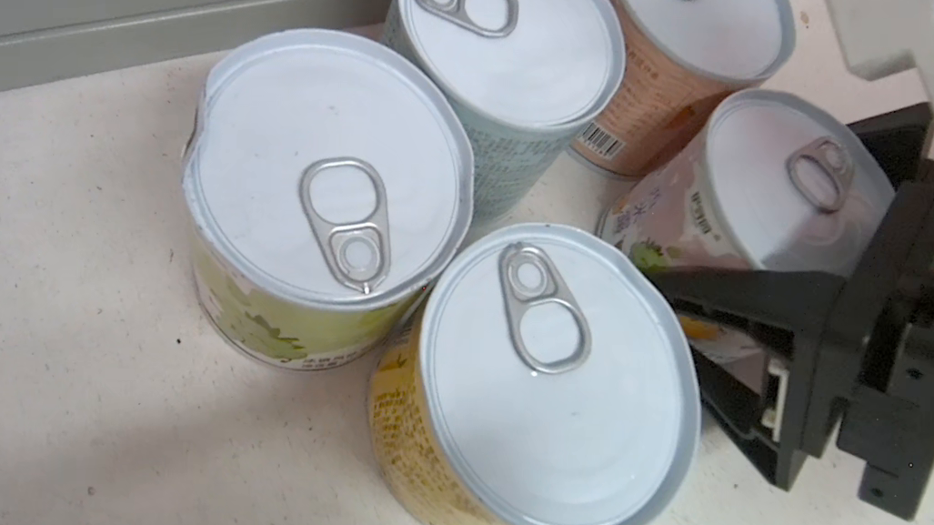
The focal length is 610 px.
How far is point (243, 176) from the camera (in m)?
0.148
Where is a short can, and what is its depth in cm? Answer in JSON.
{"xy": [326, 156], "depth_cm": 15.6}
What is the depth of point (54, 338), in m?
0.179
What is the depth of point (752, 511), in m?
0.219
